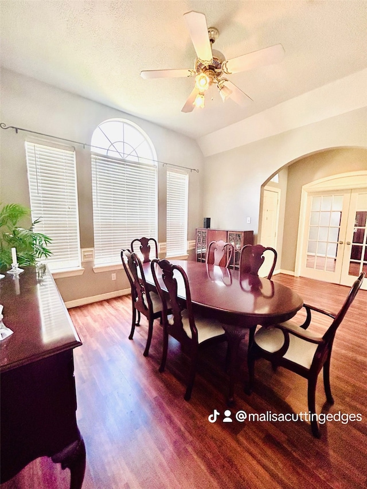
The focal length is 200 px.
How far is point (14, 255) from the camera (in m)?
1.859
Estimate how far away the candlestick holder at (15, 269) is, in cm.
184.1
